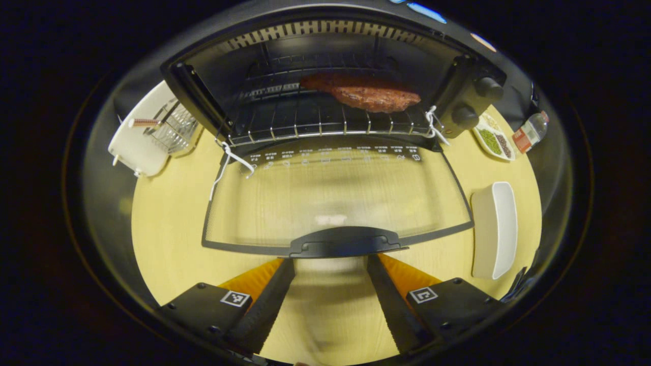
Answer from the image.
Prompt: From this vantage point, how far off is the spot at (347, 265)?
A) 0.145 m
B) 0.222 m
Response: A)

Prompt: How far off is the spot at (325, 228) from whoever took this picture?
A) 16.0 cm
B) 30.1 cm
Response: A)

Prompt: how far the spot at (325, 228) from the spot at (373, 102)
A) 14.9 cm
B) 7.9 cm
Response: A)

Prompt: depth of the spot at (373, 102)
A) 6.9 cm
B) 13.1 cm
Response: B)

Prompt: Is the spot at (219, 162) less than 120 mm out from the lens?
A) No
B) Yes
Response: A)

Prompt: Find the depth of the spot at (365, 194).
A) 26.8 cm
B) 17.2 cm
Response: B)

